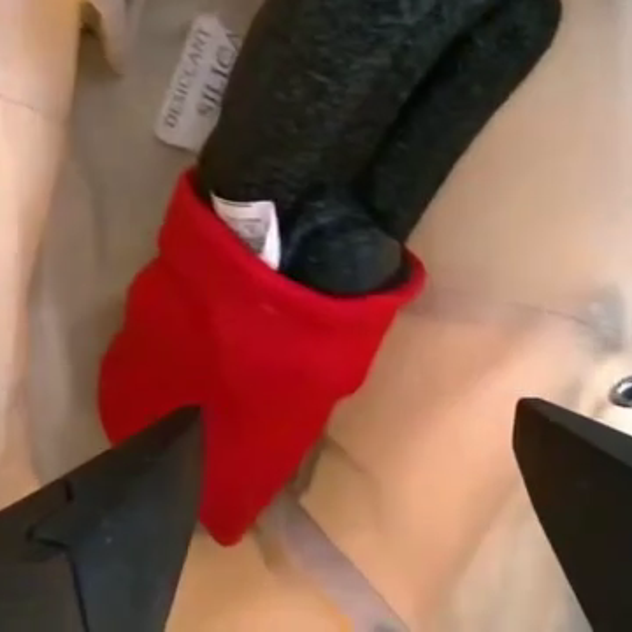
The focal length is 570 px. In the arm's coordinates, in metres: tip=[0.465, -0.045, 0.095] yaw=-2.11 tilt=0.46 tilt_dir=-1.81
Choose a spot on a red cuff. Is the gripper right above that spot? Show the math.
Red cuff: pixel (241, 344)
Going straight down, the gripper lands at: (312, 391)
Gap right in the image ≈ -0.016 m
Gap up in the image ≈ 0.013 m
Image right, in the arm's axes = (cos(yaw), sin(yaw)) = (cos(-2.11), sin(-2.11)) = (-0.513, -0.858)
Image up, in the arm's axes = (-sin(yaw), cos(yaw)) = (0.858, -0.513)
Move = gap right * image right + gap up * image up = -0.016 * (-0.513, -0.858) + 0.013 * (0.858, -0.513) = (0.019, 0.007) m
Goal = tip + move = (0.465, -0.045) + (0.019, 0.007) = (0.484, -0.038) m
Length of the move = sqrt(0.019^2 + 0.007^2) = 0.02025 m
Lined up (within 0.02 m)? 0.02025 >= 0.02, so no
